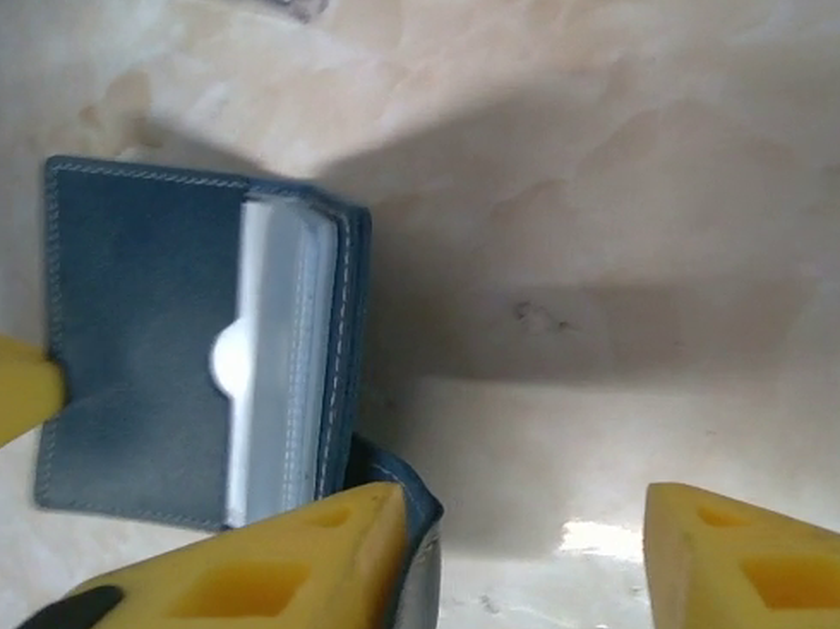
How far is the card holder located at 144,357 from where the picture was taken, in centimeters?
=> 19.0 cm.
How far sideways must you move the gripper to be aligned with the card holder located at 144,357, in centimeters?
=> Left 10.7 cm.
